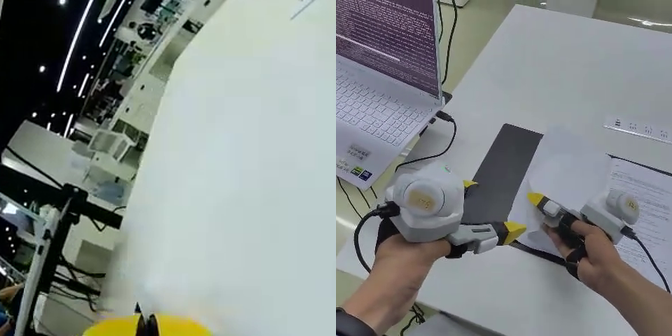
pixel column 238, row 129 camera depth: 9.3 inches
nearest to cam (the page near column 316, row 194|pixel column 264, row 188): the page near column 316, row 194
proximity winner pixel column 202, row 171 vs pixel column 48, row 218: pixel column 202, row 171
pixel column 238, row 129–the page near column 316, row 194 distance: 5.2 inches
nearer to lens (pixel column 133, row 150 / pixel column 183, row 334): pixel column 183, row 334
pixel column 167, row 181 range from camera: 13.9 inches
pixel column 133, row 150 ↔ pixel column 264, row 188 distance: 126.7 inches
